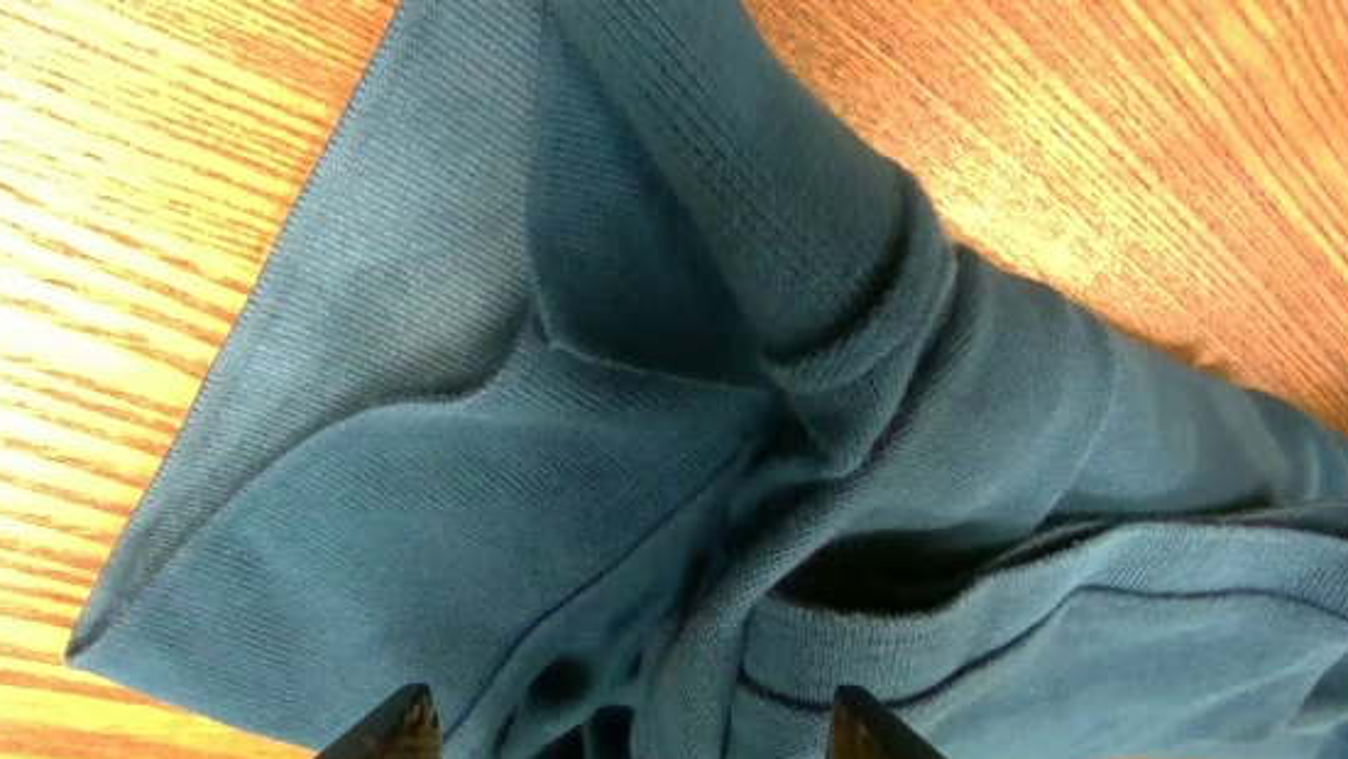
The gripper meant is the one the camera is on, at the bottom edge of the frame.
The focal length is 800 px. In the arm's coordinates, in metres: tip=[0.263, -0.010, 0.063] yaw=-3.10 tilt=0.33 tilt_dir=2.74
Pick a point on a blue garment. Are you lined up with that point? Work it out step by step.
Blue garment: at (651, 456)
Spot straight below the gripper: (525, 416)
Gap right in the picture ≈ 0.025 m
Gap up in the picture ≈ -0.012 m
Picture right, in the arm's axes = (cos(yaw), sin(yaw)) = (cos(-3.10), sin(-3.10)) = (-0.999, -0.042)
Picture up, in the arm's axes = (-sin(yaw), cos(yaw)) = (0.042, -0.999)
Move = gap right · picture right + gap up · picture up = 0.025 · (-0.999, -0.042) + (-0.012) · (0.042, -0.999) = (-0.025, 0.011) m
Goal = tip + move = (0.263, -0.010) + (-0.025, 0.011) = (0.238, 0.001) m
Length of the move = √((-0.025)² + 0.011²) = 0.027 m
Lined up (within 0.02 m)? 0.027 ≥ 0.02, so no
